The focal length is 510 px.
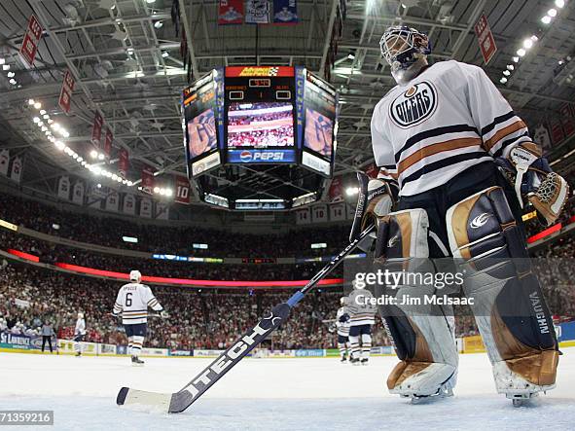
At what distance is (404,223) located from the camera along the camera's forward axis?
7.91 ft

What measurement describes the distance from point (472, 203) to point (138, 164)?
94.8ft

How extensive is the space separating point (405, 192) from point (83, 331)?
14.9 metres

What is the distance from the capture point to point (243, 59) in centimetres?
1848

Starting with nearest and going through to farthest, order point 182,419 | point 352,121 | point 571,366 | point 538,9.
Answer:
point 182,419
point 571,366
point 538,9
point 352,121

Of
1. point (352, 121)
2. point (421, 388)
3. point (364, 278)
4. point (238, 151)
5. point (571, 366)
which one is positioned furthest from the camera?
point (352, 121)

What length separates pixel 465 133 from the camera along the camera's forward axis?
7.72 ft

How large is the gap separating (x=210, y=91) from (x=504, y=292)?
11252 millimetres

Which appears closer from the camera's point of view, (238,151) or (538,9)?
(238,151)

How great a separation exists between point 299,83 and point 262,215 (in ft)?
78.9

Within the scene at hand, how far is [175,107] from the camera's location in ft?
66.4

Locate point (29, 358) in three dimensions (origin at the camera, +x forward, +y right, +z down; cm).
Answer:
(1052, -528, 293)

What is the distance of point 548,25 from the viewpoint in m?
15.0

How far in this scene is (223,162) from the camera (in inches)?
482

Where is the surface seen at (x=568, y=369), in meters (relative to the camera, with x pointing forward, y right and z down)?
(4.46, 2.45, 1.34)

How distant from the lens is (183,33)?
13.4m

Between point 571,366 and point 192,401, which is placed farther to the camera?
point 571,366

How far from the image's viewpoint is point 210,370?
235 cm

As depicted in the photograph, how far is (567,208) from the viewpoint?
21413mm

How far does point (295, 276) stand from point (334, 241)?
355 cm

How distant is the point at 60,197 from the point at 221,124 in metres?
20.7

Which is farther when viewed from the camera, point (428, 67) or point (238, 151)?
point (238, 151)

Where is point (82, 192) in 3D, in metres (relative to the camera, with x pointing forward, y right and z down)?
(31.17, -12.46, -1.42)
